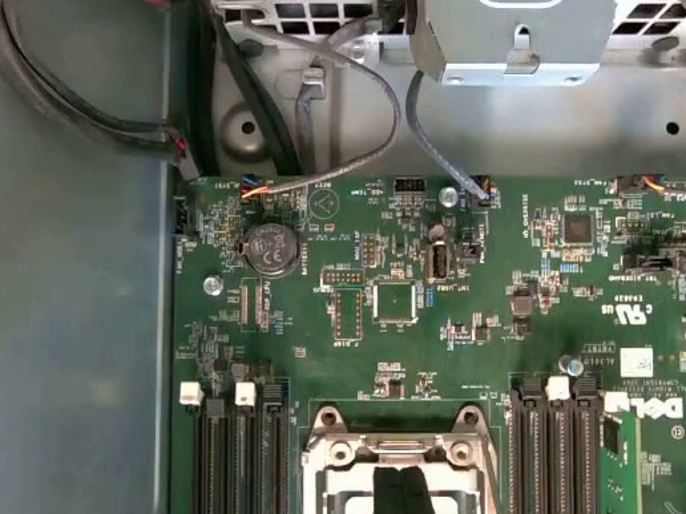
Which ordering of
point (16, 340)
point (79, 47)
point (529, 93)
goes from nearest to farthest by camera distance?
point (16, 340) < point (79, 47) < point (529, 93)

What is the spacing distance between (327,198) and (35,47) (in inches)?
4.36

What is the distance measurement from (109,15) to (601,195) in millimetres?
189

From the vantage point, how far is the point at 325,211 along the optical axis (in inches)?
8.41

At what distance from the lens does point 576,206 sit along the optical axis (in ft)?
0.682

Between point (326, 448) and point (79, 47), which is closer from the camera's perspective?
point (79, 47)

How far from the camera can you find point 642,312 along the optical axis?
0.203 metres

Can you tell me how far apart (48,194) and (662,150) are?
0.232 m

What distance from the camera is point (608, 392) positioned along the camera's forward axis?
18.3 cm

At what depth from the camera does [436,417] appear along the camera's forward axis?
0.669ft

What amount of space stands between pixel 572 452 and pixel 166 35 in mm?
228

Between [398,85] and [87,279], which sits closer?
[87,279]

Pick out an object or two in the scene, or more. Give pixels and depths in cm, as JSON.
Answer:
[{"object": "green board", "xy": [395, 304], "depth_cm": 20.9}]

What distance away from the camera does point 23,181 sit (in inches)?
5.06

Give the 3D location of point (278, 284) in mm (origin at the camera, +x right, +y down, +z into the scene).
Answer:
(-26, 11, 212)

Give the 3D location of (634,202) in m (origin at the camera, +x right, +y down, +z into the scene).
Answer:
(0.118, -0.022, 0.206)

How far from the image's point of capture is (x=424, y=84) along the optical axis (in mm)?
230

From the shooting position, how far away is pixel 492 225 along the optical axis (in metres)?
0.209
